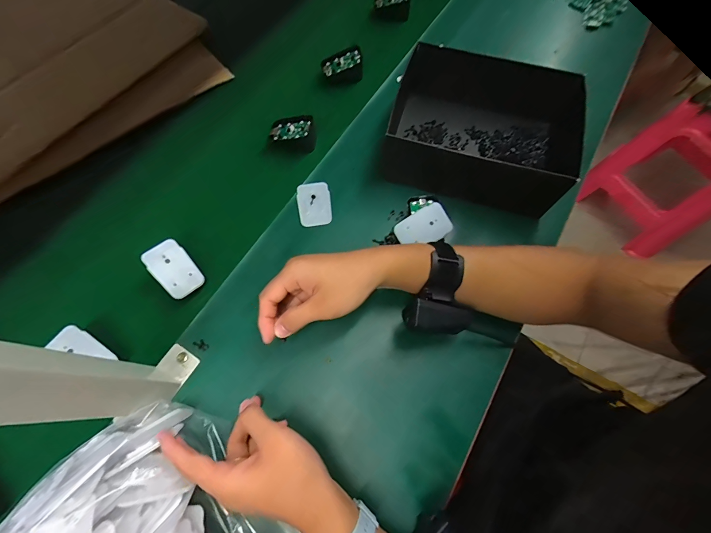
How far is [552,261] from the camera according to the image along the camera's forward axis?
1.142 feet

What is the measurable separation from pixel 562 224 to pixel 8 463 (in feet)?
2.28

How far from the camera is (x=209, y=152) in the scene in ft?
2.10

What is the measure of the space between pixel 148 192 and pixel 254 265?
388 millimetres

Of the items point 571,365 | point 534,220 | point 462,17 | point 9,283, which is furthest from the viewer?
point 571,365

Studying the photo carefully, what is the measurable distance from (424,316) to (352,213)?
19.6cm

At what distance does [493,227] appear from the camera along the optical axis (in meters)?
0.49

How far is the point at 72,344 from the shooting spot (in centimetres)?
36.3

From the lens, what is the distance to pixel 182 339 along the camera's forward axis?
1.281 ft

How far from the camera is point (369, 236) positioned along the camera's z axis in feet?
1.47

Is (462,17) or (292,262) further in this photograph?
(462,17)

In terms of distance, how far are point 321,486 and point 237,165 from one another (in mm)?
570

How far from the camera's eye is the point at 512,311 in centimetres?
37.6

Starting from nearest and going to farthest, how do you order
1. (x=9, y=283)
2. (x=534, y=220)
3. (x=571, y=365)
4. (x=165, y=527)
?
(x=165, y=527)
(x=534, y=220)
(x=9, y=283)
(x=571, y=365)

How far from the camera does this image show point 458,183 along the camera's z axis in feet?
1.45

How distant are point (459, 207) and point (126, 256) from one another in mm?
632

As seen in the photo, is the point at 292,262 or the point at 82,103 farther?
the point at 82,103

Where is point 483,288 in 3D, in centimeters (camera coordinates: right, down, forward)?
(14.4, 2.5, 37.1)

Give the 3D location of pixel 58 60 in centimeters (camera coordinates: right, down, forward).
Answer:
(-50.9, -35.3, 56.6)

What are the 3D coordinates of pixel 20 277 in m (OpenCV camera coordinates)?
(-0.578, 0.019, 0.569)

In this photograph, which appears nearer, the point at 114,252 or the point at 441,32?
the point at 114,252

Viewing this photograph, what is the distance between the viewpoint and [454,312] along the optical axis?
0.35 meters

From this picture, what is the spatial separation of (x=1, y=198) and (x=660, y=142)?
5.738ft
